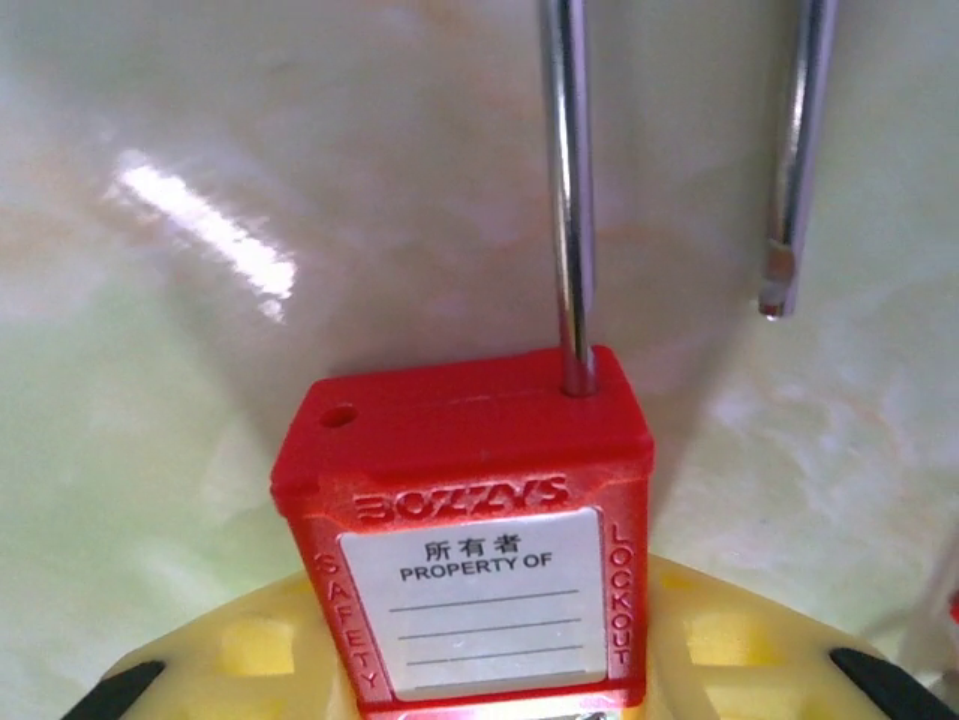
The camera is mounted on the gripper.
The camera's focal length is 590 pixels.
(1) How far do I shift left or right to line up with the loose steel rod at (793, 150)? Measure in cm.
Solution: Roughly 3.2 cm right for the loose steel rod at (793, 150).
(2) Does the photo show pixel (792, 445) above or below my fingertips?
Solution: Pixel (792, 445) appears above the fingertips in the photo.
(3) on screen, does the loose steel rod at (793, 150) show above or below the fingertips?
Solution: The loose steel rod at (793, 150) appears above the fingertips in the photo.
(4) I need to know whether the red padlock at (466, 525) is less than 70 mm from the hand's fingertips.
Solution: yes
